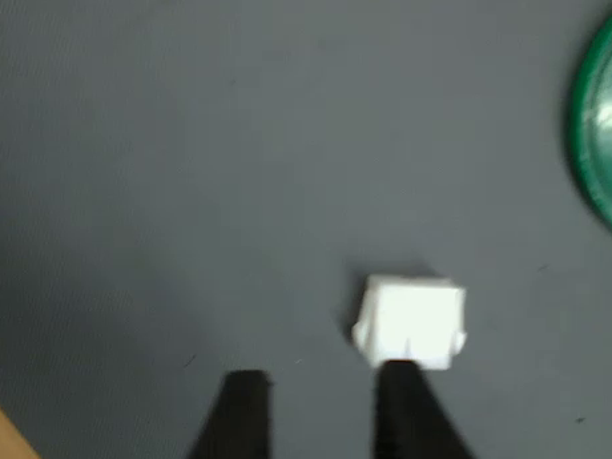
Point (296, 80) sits 21.8 centimetres from the camera.
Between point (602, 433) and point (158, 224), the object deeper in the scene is point (602, 433).
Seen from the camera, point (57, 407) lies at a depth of 22.4 centimetres.
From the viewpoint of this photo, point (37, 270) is 21.5 centimetres away.
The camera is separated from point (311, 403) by 10.0 centimetres.
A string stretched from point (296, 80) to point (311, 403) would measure 13.3 centimetres.
